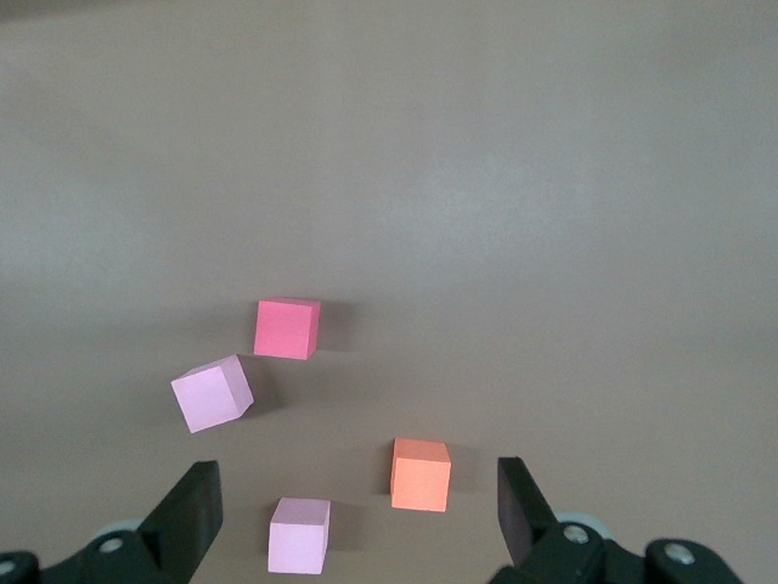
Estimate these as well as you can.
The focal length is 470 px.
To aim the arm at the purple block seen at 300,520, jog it 9 cm to the left and 25 cm down.
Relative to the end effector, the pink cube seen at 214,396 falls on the left.
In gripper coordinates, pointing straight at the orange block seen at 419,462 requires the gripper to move down.
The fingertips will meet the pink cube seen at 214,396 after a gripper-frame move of 18 cm to the left, 9 cm down and 35 cm forward.
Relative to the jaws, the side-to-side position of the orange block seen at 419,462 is 5 cm to the right.
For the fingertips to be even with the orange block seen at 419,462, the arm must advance 35 cm.
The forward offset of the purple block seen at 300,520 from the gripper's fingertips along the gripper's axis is 36 cm.
